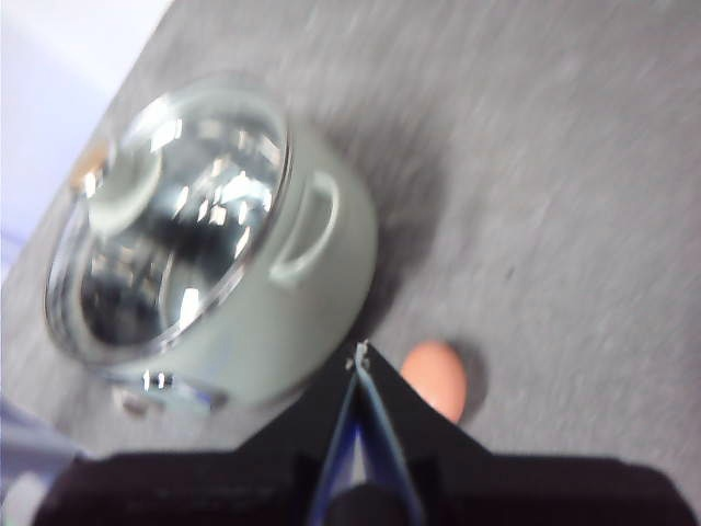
Question: Gripper needs to face the brown egg seen at [434, 369]. What's the shift across and up/down? Roughly is fine.
Answer: Right by 0.05 metres and down by 0.11 metres

Question: How far to the side of the end effector does the lid lie? Roughly is fine.
Answer: Left by 0.17 metres

Question: How much do the fingers need to go left or right to get in line with the pot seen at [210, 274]? Roughly is fine.
Answer: Left by 0.14 metres

Question: How deep is the lid relative to the fingertips, in the gripper's pointing direction? Roughly is fine.
Answer: 0.32 metres

Question: What distance along the pointing axis separates the jaws from the brown egg seen at [434, 369]? Roughly is fine.
Answer: 0.15 metres

Question: Would the pot remain out ahead of the end effector after it moves 0.79 metres forward?
Answer: No

